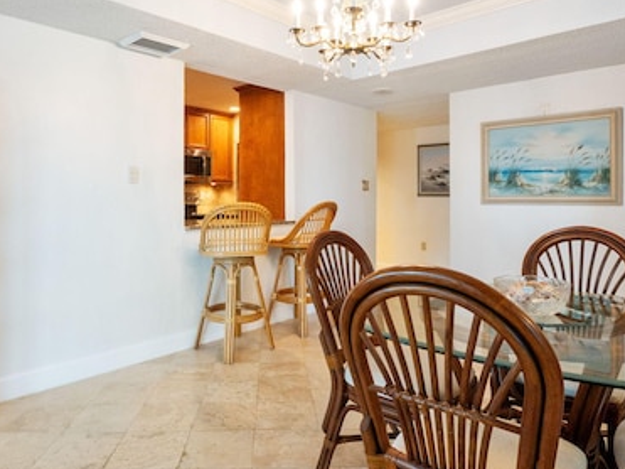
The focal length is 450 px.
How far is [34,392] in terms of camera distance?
8.20 ft

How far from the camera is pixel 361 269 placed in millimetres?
2024

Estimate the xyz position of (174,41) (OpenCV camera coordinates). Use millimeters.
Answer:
(-882, -1219, 2736)

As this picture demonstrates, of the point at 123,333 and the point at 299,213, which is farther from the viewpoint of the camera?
the point at 299,213

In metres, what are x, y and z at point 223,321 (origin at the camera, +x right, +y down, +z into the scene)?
(-0.63, 0.59, 3.07)

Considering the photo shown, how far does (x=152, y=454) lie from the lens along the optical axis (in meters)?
1.92

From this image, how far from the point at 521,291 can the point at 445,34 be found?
2286 mm

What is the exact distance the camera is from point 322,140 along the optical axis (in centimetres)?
445

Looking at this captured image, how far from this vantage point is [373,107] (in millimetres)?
4959

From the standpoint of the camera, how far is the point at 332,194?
15.0ft

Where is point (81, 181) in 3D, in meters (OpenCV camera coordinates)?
(-1.44, -0.33, 2.68)

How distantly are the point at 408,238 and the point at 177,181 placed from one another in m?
4.16

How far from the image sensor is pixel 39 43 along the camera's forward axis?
8.04 ft

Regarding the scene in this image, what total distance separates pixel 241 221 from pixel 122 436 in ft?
5.01

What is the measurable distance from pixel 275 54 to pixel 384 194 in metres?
4.02

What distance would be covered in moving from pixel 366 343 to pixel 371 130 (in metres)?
4.31

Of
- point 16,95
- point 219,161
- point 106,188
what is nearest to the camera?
point 16,95

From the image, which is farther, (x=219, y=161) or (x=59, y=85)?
(x=219, y=161)

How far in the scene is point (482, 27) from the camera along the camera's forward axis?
309 centimetres

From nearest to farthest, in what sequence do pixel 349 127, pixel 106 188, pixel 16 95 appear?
pixel 16 95
pixel 106 188
pixel 349 127

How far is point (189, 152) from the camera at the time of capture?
18.5 ft

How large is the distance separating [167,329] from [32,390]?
0.92 meters

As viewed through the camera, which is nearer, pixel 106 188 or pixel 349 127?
pixel 106 188
